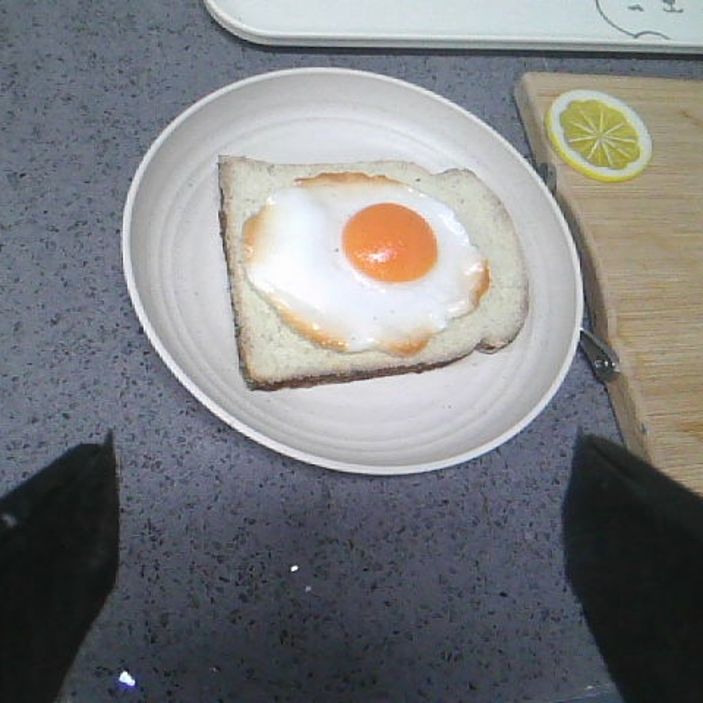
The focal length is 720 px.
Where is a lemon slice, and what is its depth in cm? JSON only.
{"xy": [601, 135], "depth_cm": 38.4}
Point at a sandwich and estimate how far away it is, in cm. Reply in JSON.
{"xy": [368, 264], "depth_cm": 30.2}
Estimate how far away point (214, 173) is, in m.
0.33
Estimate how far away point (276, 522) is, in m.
0.27
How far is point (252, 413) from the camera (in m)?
0.28
